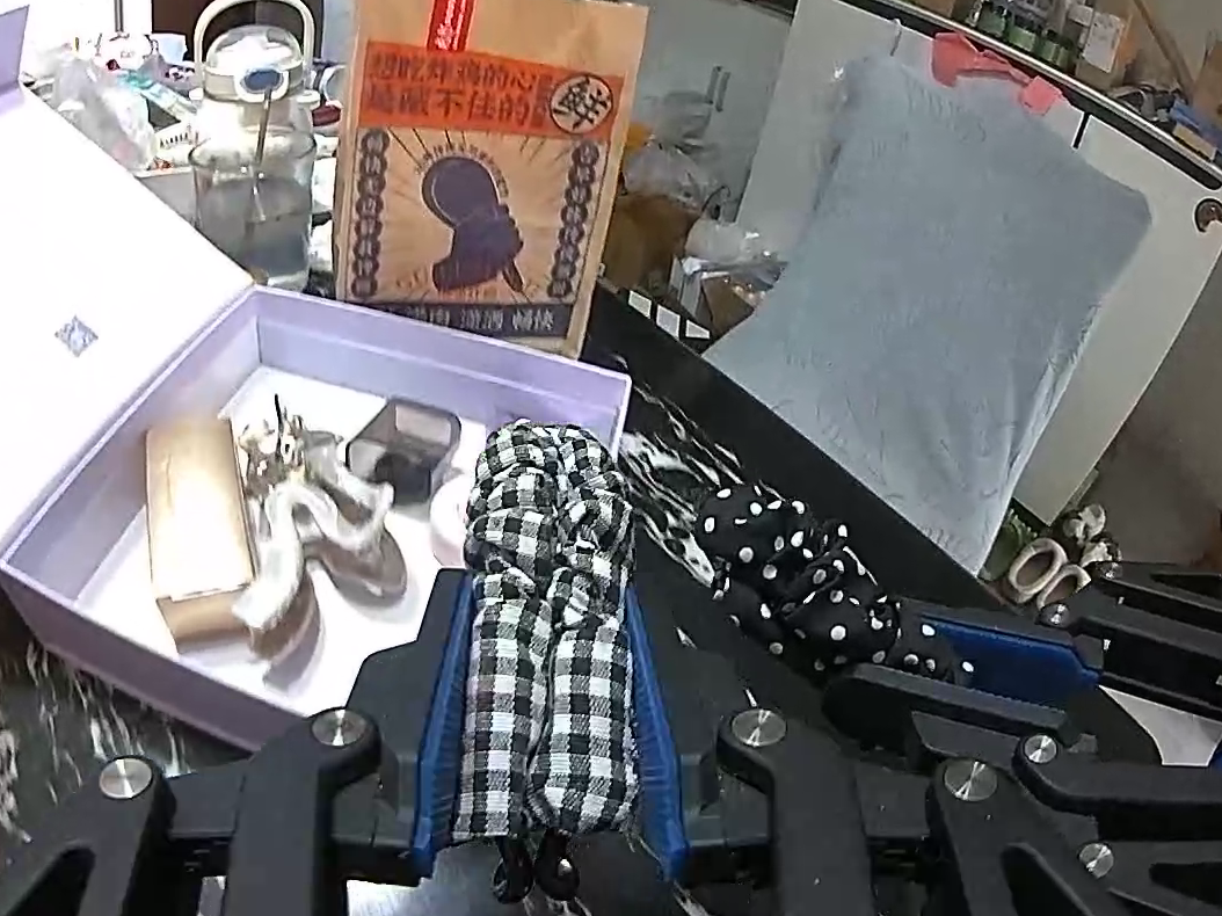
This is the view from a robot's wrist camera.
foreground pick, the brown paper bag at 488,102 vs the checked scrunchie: checked scrunchie
